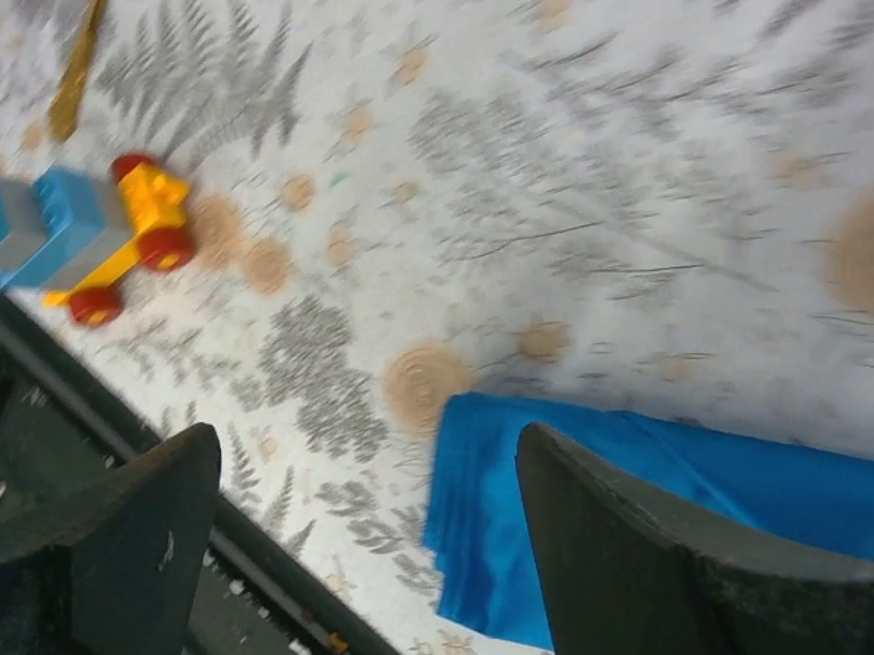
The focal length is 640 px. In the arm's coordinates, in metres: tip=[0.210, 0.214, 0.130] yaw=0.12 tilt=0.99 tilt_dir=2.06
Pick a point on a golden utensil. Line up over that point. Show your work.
Golden utensil: pixel (65, 109)
Spot straight below the gripper: (501, 411)
Offset right in the picture: about -0.279 m
Offset up in the picture: about 0.179 m
Picture right, in the arm's axes = (cos(yaw), sin(yaw)) = (cos(0.12), sin(0.12)) = (0.993, 0.120)
Picture up, in the arm's axes = (-sin(yaw), cos(yaw)) = (-0.120, 0.993)
Move = offset right * picture right + offset up * picture up = -0.279 * (0.993, 0.120) + 0.179 * (-0.120, 0.993) = (-0.299, 0.144) m
New position = tip + move = (0.210, 0.214) + (-0.299, 0.144) = (-0.089, 0.358) m
Length of the move = sqrt((-0.299)^2 + 0.144^2) = 0.332 m
Lined up before the move (within 0.02 m)? 0.332 >= 0.02, so no
